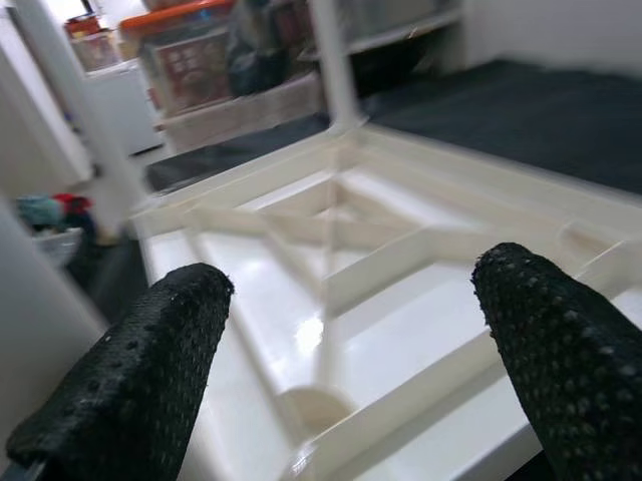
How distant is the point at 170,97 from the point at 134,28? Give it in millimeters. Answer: ~181 millimeters
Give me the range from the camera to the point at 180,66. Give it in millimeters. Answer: ~1091 millimeters
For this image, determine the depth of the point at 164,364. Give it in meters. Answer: ~0.066 meters
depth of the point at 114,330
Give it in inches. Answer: ~2.7 inches
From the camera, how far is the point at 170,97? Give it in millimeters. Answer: ~1117 millimeters
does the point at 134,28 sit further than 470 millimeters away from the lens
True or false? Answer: true
